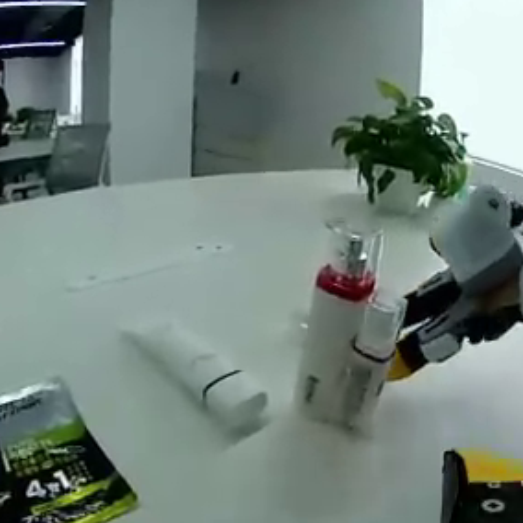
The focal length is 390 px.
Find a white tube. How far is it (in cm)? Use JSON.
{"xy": [223, 387], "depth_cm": 30.7}
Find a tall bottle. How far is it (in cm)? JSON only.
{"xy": [345, 280], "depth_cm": 26.1}
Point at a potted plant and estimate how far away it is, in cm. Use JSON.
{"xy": [407, 153], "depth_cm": 85.4}
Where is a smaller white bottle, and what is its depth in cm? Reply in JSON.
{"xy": [371, 356], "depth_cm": 26.0}
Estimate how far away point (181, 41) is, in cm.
261.7
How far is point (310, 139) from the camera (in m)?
2.780
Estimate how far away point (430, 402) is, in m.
0.321
